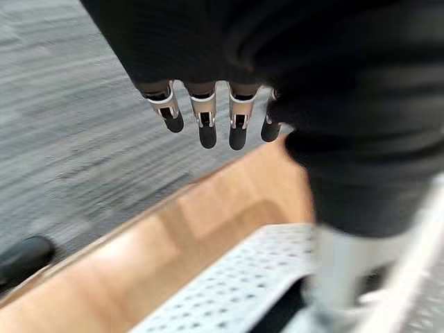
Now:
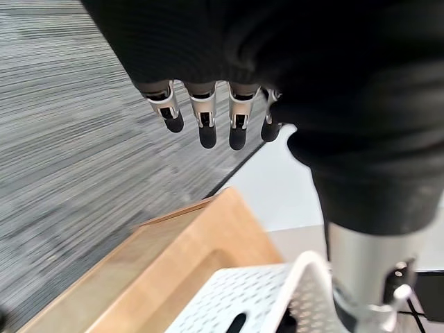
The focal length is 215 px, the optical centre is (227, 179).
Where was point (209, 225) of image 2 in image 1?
[256, 174]
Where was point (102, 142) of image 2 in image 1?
hidden
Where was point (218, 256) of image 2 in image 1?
[263, 213]
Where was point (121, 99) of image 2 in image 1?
hidden
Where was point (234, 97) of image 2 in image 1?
on the gripper
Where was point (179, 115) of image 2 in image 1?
on the gripper
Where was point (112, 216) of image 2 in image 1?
[158, 173]
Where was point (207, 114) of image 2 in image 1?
on the gripper
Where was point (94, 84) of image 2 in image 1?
hidden
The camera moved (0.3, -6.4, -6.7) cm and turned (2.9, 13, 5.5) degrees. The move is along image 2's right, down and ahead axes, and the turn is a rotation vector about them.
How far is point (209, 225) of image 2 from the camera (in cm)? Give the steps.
Match in image 1: (256, 174)
Lens distortion: small
Without the rotation = (256, 174) rotated by (-2.9, -13, -5.5) degrees = (207, 185)
Parallax in y = 185 − 225 = -40 px
Pixels from centre = 185 − 179 = 6 px
Depth = (focal length × move down − pixels from centre × move ahead) / parallax = (215 × (-6.4) − 6 × (-6.7)) / (-40) = (-1376 − (-40.2)) / (-40) = -1335.8 / (-40) = 33.4 cm
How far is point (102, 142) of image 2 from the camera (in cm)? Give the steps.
Match in image 1: hidden, so can't triangulate
Depth by eye ≈ 63.4 cm
